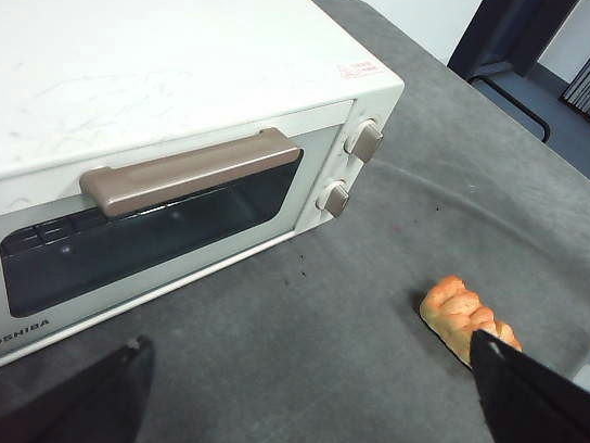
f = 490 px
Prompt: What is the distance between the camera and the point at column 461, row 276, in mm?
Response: about 590 mm

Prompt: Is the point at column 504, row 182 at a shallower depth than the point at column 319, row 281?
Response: no

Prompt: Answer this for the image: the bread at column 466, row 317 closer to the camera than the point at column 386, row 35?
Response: yes

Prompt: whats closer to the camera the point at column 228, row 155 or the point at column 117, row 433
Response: the point at column 117, row 433

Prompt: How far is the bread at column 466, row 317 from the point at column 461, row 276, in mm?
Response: about 113 mm

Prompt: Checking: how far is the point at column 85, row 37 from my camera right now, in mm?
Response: about 317 mm

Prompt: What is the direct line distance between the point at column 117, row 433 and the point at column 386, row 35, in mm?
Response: about 1031 mm

